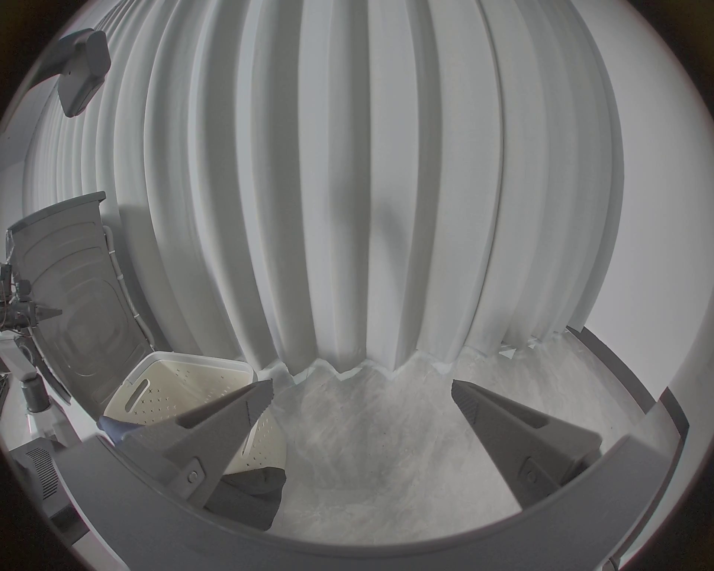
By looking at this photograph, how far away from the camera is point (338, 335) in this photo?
2.175 ft

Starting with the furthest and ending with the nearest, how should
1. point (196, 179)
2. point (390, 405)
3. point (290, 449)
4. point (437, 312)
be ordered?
point (437, 312)
point (390, 405)
point (290, 449)
point (196, 179)

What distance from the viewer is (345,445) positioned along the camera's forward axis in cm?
50.1

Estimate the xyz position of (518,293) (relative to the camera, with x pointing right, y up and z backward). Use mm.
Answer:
(616, -28, -611)

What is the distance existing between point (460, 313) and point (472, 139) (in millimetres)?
570

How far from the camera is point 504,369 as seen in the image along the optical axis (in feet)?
2.325

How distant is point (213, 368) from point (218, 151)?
0.588 metres

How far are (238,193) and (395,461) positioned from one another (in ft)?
3.070

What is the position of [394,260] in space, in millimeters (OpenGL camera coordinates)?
(109, 74, -569)

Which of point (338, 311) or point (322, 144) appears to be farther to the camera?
point (338, 311)

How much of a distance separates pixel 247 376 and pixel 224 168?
1.873 ft

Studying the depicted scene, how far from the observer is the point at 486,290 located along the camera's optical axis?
26.78 inches

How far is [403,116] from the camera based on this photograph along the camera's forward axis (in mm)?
390

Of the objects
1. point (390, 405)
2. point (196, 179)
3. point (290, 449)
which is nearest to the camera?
point (196, 179)

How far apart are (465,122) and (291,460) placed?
1.128 m

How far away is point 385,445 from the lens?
496mm

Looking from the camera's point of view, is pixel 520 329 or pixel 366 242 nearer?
pixel 366 242

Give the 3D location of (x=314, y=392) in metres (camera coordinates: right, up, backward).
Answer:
(-0.165, -0.413, -0.685)

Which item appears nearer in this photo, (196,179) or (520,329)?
(196,179)

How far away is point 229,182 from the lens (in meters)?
0.470

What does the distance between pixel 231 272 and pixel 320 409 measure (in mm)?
561

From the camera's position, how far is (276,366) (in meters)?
0.793

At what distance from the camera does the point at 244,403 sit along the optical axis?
3.05 inches
